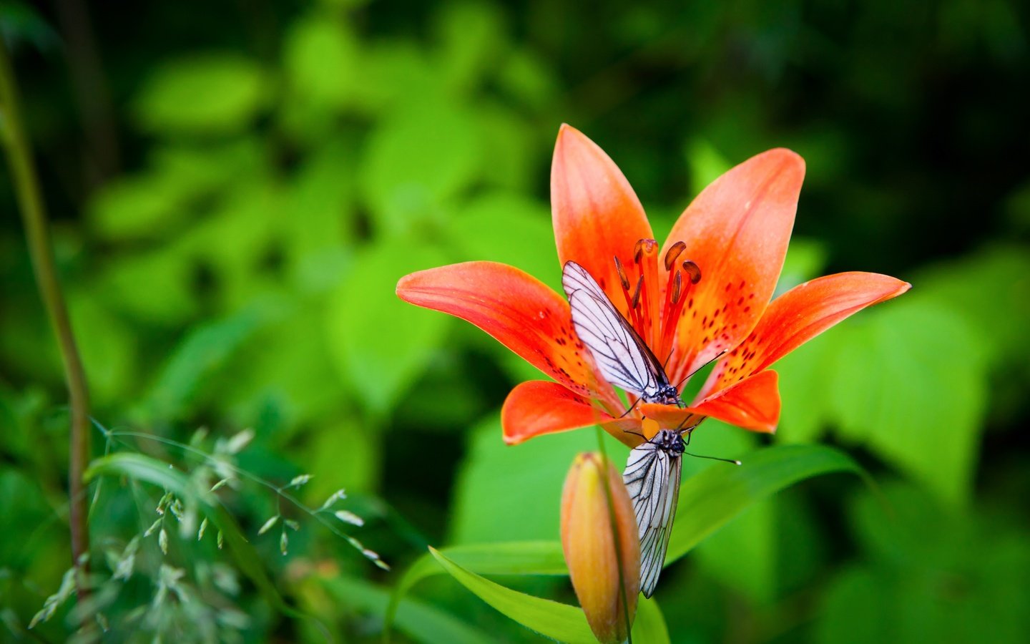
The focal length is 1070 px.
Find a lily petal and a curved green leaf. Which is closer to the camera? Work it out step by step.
Lily petal: at (734, 253), depth: about 25.4 cm
Curved green leaf: at (746, 489), depth: about 22.2 cm
Depths: 22.2 < 25.4
Closer: curved green leaf
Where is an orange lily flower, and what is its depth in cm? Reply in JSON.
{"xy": [656, 298], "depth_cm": 26.8}
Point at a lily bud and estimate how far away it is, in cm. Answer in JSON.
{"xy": [601, 546], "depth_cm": 19.5}
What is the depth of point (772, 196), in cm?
24.8
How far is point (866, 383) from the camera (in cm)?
34.1
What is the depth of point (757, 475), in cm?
22.3
